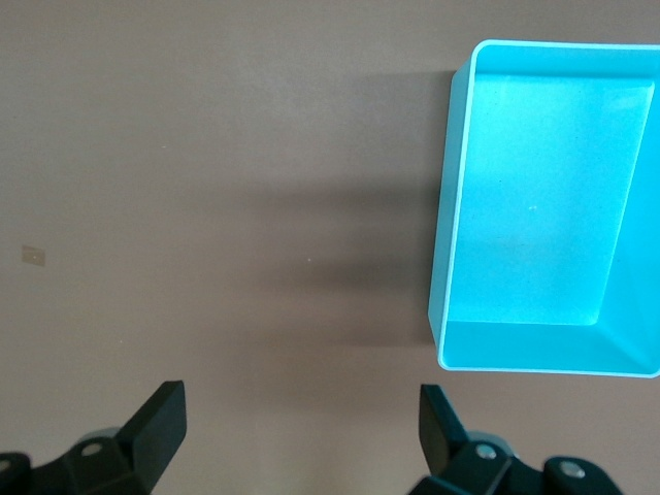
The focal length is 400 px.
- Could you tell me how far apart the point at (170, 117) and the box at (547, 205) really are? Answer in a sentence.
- It's about 454 mm.
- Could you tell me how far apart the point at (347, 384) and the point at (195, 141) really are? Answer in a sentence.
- It's about 367 mm.
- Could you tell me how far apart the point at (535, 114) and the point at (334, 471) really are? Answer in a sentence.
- It's about 549 mm.
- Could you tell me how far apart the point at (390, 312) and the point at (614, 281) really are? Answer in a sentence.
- It's about 277 mm.
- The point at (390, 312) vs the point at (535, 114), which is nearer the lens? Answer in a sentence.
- That would be the point at (535, 114).
